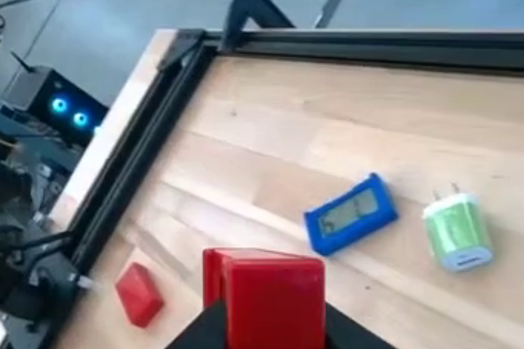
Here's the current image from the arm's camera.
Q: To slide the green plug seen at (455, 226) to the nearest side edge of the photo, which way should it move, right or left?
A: Right
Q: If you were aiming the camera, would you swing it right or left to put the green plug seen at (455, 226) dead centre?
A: Right
